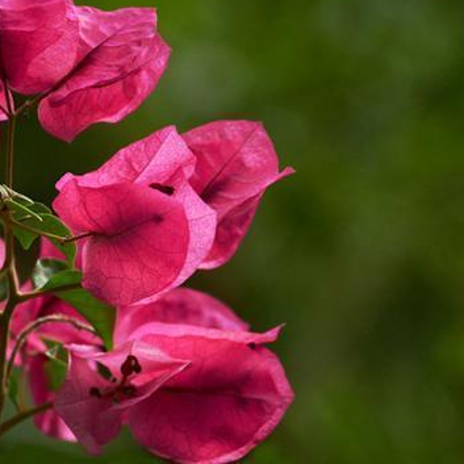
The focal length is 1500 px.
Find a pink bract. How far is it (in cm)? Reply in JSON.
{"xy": [138, 220], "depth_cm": 28.5}
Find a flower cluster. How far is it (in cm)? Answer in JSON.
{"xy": [84, 243], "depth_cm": 29.0}
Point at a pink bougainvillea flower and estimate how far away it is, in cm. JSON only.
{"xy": [42, 36], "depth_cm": 29.8}
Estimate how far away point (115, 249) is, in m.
0.286
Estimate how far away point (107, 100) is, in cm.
31.6
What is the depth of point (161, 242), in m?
0.283
